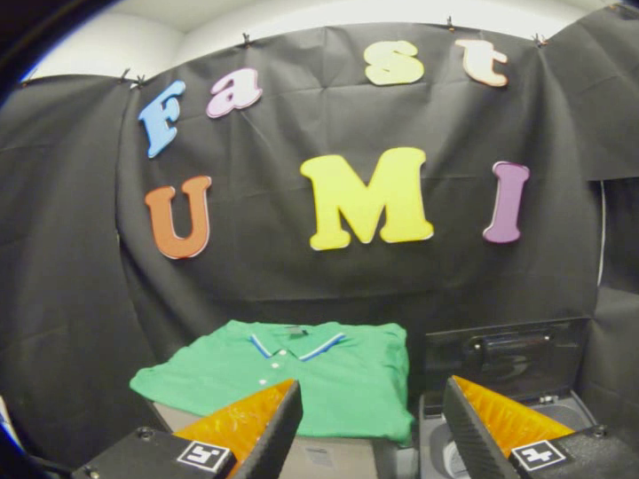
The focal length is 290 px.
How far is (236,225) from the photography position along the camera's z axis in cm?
91.2

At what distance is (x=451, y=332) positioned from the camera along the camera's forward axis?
0.452 meters

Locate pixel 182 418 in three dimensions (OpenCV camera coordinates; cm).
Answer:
(-22.2, 28.0, 30.0)

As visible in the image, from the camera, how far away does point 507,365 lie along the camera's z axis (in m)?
0.411

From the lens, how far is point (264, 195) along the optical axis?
34.74 inches

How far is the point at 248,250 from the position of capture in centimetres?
91.4

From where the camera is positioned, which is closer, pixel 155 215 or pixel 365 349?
pixel 365 349

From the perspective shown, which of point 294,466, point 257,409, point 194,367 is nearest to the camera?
point 257,409

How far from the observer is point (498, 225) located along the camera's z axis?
0.761m

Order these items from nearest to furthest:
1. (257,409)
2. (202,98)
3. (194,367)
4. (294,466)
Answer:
(257,409) → (294,466) → (194,367) → (202,98)

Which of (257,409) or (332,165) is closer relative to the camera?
(257,409)

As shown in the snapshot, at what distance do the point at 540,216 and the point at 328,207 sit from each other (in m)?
0.683

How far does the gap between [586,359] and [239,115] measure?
1537 millimetres

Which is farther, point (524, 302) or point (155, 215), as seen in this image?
point (155, 215)

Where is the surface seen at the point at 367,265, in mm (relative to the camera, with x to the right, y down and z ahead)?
(145, 90, 852)

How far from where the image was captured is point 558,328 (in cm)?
38.6

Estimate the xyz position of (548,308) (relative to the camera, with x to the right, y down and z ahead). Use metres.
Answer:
(0.761, 0.248, 0.704)

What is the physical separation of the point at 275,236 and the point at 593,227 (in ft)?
3.392

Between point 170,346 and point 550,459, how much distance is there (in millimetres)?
1285

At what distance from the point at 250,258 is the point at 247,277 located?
7.5 centimetres

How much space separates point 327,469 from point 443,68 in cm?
117.9

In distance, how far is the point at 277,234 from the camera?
2.911 feet

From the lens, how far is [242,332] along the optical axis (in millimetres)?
555
